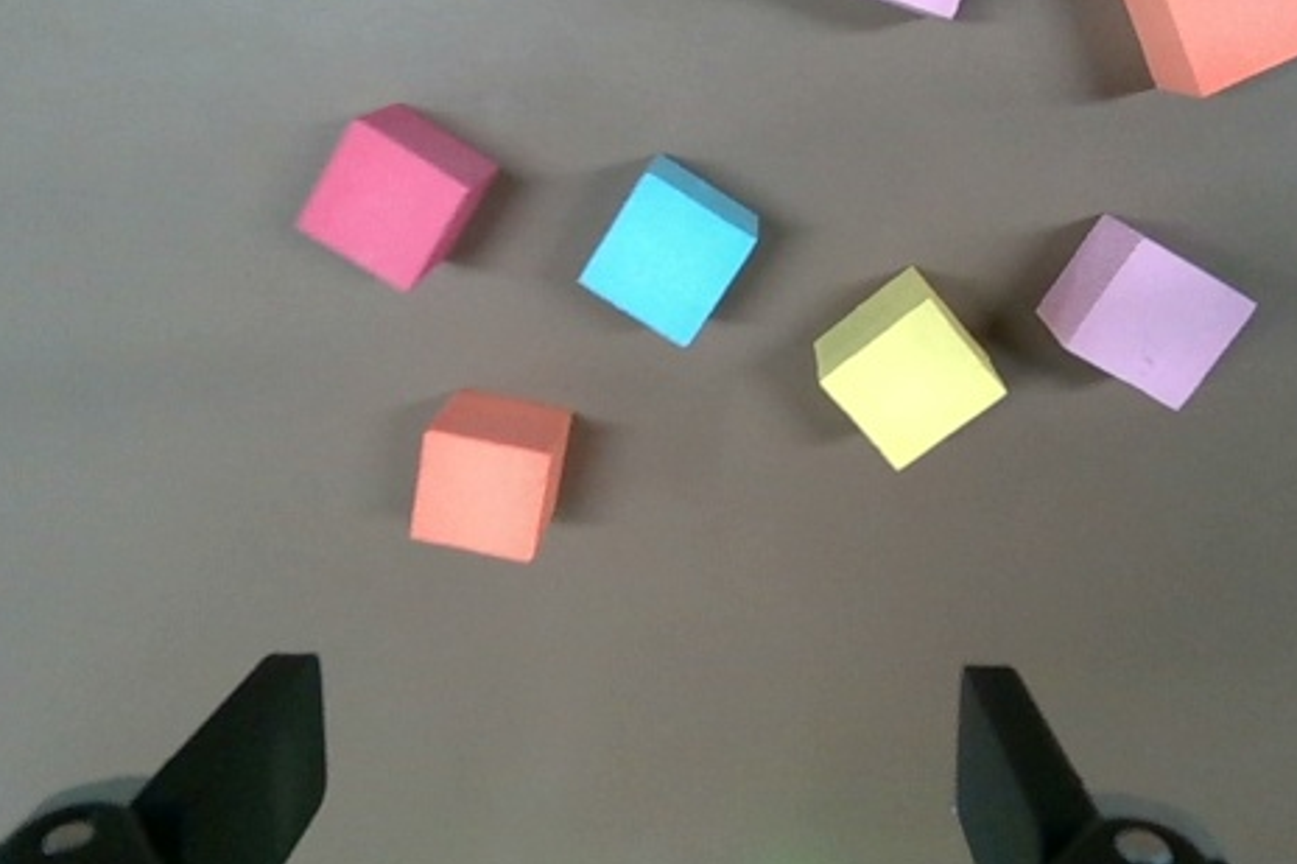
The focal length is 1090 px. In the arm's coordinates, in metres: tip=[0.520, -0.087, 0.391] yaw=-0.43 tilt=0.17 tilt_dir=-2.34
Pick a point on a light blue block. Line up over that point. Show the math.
Light blue block: at (680, 241)
Spot straight below the gripper: (728, 266)
Offset right in the image ≈ -0.021 m
Offset up in the image ≈ 0.011 m
Image right, in the arm's axes = (cos(yaw), sin(yaw)) = (cos(-0.43), sin(-0.43)) = (0.909, -0.417)
Image up, in the arm's axes = (-sin(yaw), cos(yaw)) = (0.417, 0.909)
Move = offset right · image right + offset up · image up = -0.021 · (0.909, -0.417) + 0.011 · (0.417, 0.909) = (-0.015, 0.019) m
Goal = tip + move = (0.520, -0.087) + (-0.015, 0.019) = (0.505, -0.068) m
Distance to move = √((-0.015)² + 0.019²) = 0.024 m
Lined up already (within 0.02 m)? 0.024 ≥ 0.02, so no
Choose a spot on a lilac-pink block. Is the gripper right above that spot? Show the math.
Lilac-pink block: at (1133, 306)
Spot straight below the gripper: (728, 266)
Offset right in the image ≈ 0.183 m
Offset up in the image ≈ -0.020 m
Image right, in the arm's axes = (cos(yaw), sin(yaw)) = (cos(-0.43), sin(-0.43)) = (0.909, -0.417)
Image up, in the arm's axes = (-sin(yaw), cos(yaw)) = (0.417, 0.909)
Move = offset right · image right + offset up · image up = 0.183 · (0.909, -0.417) + (-0.020) · (0.417, 0.909) = (0.158, -0.094) m
Goal = tip + move = (0.520, -0.087) + (0.158, -0.094) = (0.678, -0.181) m
Distance to move = √(0.158² + (-0.094)²) = 0.184 m
Lined up (within 0.02 m)? 0.184 ≥ 0.02, so no
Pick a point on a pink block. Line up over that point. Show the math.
Pink block: at (401, 188)
Spot straight below the gripper: (728, 266)
Offset right in the image ≈ -0.146 m
Offset up in the image ≈ 0.038 m
Image right, in the arm's axes = (cos(yaw), sin(yaw)) = (cos(-0.43), sin(-0.43)) = (0.909, -0.417)
Image up, in the arm's axes = (-sin(yaw), cos(yaw)) = (0.417, 0.909)
Move = offset right · image right + offset up · image up = -0.146 · (0.909, -0.417) + 0.038 · (0.417, 0.909) = (-0.117, 0.095) m
Goal = tip + move = (0.520, -0.087) + (-0.117, 0.095) = (0.403, 0.008) m
Distance to move = √((-0.117)² + 0.095²) = 0.151 m
Lined up already (within 0.02 m)? 0.151 ≥ 0.02, so no
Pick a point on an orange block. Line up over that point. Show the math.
Orange block: at (1225, 4)
Spot straight below the gripper: (728, 266)
Offset right in the image ≈ 0.210 m
Offset up in the image ≈ 0.112 m
Image right, in the arm's axes = (cos(yaw), sin(yaw)) = (cos(-0.43), sin(-0.43)) = (0.909, -0.417)
Image up, in the arm's axes = (-sin(yaw), cos(yaw)) = (0.417, 0.909)
Move = offset right · image right + offset up · image up = 0.210 · (0.909, -0.417) + 0.112 · (0.417, 0.909) = (0.238, 0.014) m
Goal = tip + move = (0.520, -0.087) + (0.238, 0.014) = (0.758, -0.073) m
Distance to move = √(0.238² + 0.014²) = 0.238 m
Lined up already (within 0.02 m)? 0.238 ≥ 0.02, so no
